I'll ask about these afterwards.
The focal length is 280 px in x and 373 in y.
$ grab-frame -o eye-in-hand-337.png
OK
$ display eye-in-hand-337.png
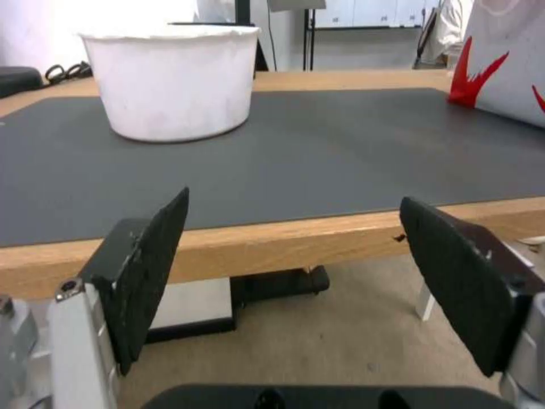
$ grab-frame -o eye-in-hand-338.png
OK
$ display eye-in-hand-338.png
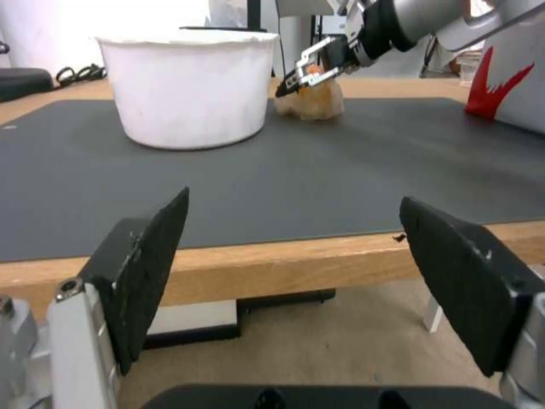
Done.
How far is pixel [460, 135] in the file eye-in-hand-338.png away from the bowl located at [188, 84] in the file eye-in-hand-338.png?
~38.6 centimeters.
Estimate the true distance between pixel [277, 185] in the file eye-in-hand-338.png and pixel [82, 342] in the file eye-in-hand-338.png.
~22.0 centimeters.
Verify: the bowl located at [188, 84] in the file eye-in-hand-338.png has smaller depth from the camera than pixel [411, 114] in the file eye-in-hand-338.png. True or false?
True.
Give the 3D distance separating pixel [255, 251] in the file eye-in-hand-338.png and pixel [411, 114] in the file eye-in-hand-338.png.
~40.8 centimeters.
